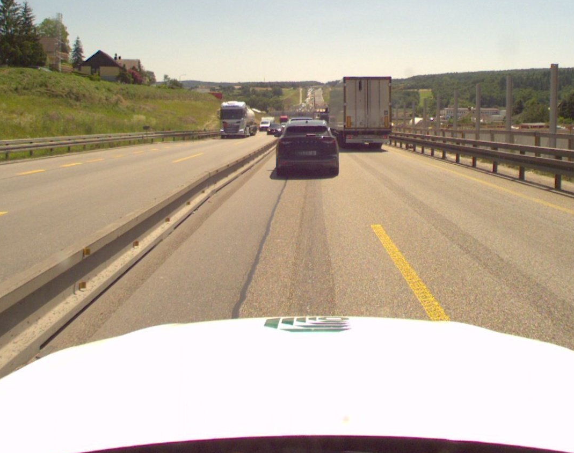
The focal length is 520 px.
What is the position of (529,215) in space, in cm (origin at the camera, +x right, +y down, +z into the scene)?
(391, -19, 839)

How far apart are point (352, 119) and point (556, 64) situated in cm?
1012

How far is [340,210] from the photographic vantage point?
903 cm

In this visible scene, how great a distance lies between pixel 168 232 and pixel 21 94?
7259cm

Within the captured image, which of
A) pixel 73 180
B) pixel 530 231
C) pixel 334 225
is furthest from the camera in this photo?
pixel 73 180

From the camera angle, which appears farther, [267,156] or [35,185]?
[267,156]

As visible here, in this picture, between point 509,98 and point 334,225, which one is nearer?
point 334,225

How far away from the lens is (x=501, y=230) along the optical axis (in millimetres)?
7300

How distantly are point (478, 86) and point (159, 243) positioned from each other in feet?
94.1

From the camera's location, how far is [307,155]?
1394cm

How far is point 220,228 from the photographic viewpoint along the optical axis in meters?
7.78

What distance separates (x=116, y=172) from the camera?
17.4m

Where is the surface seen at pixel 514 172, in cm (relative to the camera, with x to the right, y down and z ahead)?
(700, -165, 1576)

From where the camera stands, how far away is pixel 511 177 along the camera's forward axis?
13.9 metres

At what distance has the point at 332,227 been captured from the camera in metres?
7.55

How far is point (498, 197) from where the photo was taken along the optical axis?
10.4m

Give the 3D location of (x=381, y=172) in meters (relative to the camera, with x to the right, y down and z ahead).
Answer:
(2.90, -1.63, 15.72)

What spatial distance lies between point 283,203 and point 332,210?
1.28 meters

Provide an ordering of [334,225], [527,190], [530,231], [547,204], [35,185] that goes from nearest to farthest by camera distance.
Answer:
[530,231]
[334,225]
[547,204]
[527,190]
[35,185]

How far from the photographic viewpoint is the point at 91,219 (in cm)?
885

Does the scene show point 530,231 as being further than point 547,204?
No

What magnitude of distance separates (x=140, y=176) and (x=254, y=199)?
645 centimetres

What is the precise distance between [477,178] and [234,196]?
6780mm
